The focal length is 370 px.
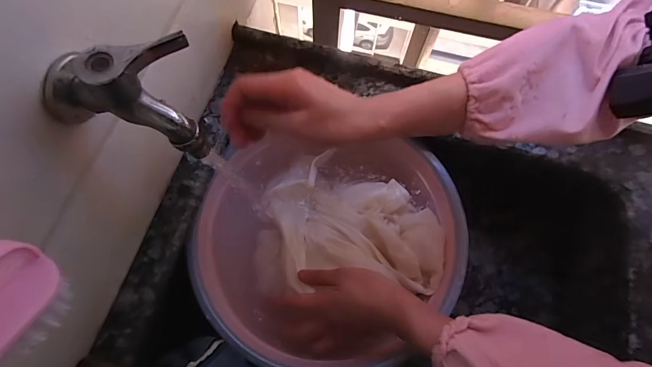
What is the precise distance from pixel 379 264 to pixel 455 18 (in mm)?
312

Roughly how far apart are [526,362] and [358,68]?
1.137 ft

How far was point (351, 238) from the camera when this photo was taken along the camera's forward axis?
462mm

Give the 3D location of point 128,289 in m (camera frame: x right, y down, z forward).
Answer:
(-0.200, 0.107, 0.372)

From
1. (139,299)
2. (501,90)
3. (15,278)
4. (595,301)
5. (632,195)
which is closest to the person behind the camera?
(15,278)

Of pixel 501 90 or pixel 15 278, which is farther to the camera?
pixel 501 90

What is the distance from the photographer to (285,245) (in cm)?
47.0

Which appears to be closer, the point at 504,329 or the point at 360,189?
the point at 504,329

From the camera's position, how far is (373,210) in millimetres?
470

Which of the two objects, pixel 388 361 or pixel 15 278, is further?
pixel 388 361

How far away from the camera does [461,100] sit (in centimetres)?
30.9

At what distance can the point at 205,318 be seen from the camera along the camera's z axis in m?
0.395

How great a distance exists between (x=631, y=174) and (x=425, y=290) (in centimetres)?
26.7

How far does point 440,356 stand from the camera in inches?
12.11

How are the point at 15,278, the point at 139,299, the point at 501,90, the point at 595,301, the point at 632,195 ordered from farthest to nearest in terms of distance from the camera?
the point at 595,301 > the point at 632,195 > the point at 139,299 > the point at 501,90 > the point at 15,278

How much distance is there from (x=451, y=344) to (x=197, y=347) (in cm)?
21.4

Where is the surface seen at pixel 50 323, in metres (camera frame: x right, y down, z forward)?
(-0.144, 0.073, 0.193)

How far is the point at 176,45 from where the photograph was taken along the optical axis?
220 millimetres

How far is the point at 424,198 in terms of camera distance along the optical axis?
489 millimetres

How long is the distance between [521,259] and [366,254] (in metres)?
0.243

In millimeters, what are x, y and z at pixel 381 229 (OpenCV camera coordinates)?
(69, 58, 459)

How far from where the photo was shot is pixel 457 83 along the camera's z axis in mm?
311

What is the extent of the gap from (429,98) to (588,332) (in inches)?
15.42
